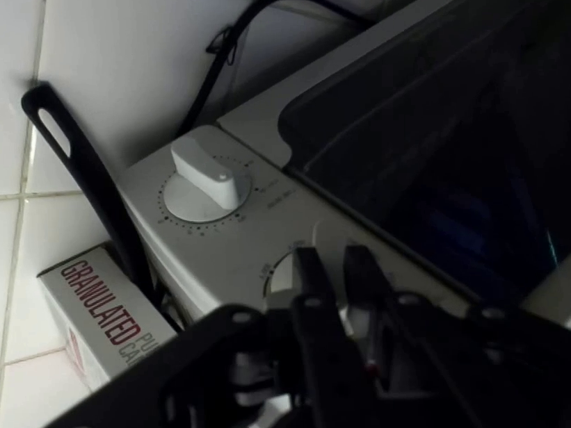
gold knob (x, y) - Not found
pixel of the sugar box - (105, 304)
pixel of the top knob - (282, 277)
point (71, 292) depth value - 26.1cm
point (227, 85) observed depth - 29.1cm
